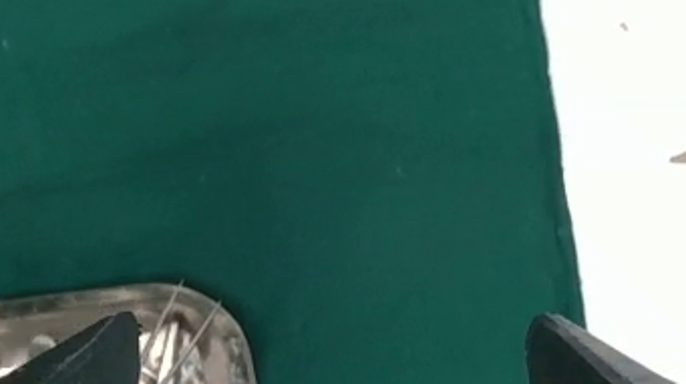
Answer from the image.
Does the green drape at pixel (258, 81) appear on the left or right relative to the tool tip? left
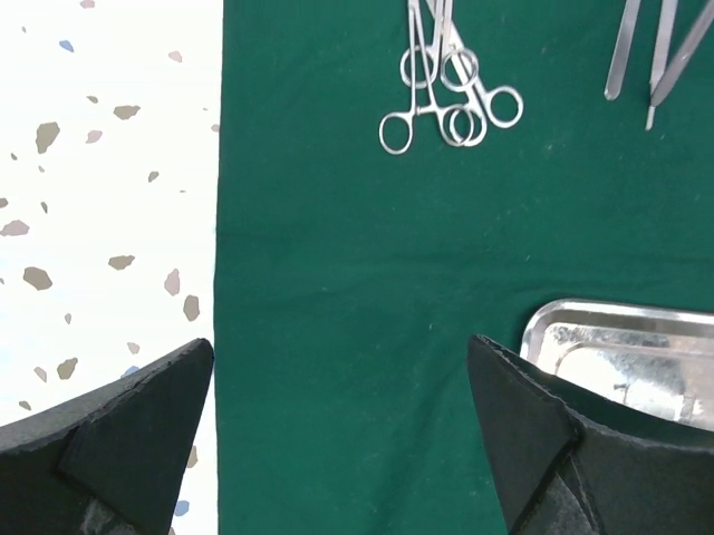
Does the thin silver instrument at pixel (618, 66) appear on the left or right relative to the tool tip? right
